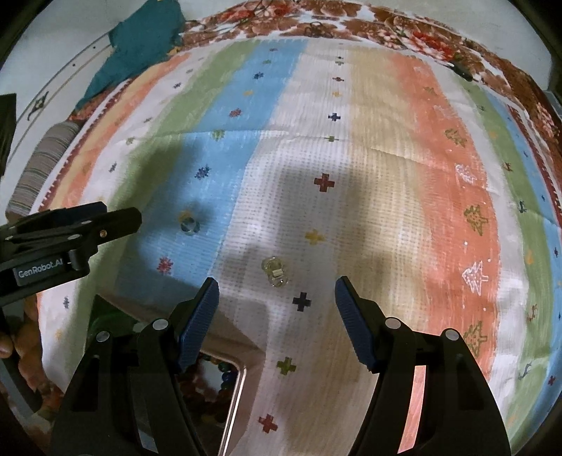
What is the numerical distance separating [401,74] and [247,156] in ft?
1.184

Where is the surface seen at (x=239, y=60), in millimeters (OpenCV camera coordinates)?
(-90, -371, 360)

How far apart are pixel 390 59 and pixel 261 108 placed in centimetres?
34.9

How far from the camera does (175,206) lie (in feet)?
0.745

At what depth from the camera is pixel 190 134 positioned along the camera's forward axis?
0.897 feet

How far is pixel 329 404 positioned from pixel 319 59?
0.525 m

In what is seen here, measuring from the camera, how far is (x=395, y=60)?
32.1 cm

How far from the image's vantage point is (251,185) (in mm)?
220

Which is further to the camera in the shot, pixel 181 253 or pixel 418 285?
pixel 181 253

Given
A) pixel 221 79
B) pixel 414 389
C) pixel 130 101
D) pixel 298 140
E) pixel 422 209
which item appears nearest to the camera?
pixel 414 389

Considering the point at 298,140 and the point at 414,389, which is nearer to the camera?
the point at 414,389

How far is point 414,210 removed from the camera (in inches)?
7.41

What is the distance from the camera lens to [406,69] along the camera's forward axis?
1.000ft

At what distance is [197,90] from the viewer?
1.078 feet

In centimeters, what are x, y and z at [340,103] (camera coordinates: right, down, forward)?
(8.5, -17.8, 26.0)

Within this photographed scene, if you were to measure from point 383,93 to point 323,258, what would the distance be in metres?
0.289

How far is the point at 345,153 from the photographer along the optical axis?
21.8 cm

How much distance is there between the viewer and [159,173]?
0.251 m

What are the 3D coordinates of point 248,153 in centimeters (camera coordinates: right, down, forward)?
(-3.7, -8.8, 23.8)

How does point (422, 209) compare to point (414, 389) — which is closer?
point (414, 389)

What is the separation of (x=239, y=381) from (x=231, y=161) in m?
0.219

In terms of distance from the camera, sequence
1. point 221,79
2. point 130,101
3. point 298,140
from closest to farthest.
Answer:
point 298,140, point 221,79, point 130,101

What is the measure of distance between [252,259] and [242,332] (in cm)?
6.6
